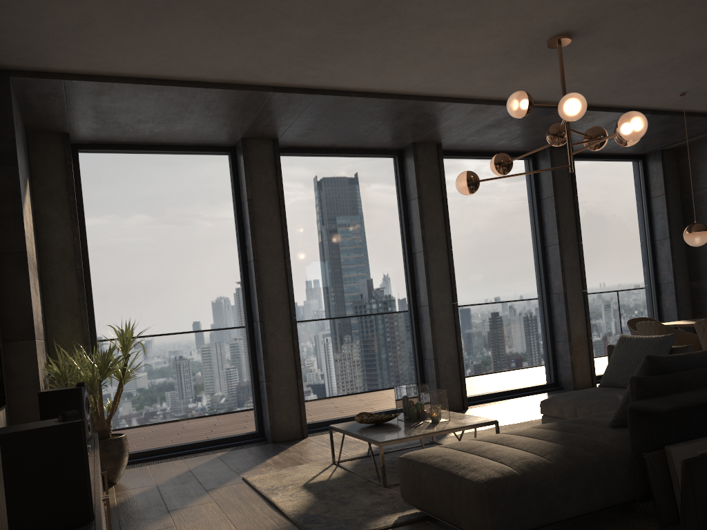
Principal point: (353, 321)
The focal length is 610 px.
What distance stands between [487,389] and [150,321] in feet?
12.9

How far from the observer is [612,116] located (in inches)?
256

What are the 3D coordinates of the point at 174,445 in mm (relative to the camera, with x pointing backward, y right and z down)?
(-5884, -1729, 1203)

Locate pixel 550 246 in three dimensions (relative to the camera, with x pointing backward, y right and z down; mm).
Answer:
(-7605, 2459, -934)

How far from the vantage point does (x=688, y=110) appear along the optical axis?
6.70 meters

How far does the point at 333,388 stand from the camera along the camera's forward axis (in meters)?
6.56

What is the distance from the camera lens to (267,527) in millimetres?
3437

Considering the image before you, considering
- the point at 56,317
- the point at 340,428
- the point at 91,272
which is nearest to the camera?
the point at 340,428

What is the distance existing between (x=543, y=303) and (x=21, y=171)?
5.90m

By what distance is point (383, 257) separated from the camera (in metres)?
6.86

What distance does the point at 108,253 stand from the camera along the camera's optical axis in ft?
18.8

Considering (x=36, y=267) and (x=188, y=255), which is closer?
(x=36, y=267)

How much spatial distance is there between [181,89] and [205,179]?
4.93 feet

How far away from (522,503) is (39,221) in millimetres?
4613

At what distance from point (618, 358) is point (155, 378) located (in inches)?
163

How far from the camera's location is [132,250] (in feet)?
19.1

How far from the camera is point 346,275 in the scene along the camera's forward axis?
6.67m

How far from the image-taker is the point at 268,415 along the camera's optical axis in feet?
19.6

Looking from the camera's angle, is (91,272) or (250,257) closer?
(91,272)

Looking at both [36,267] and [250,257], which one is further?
[250,257]

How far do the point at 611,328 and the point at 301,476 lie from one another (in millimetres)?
5421

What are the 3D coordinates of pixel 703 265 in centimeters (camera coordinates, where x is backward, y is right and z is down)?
(-816, 469, -74)

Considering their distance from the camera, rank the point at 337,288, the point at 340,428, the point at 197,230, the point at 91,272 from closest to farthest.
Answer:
1. the point at 340,428
2. the point at 91,272
3. the point at 197,230
4. the point at 337,288
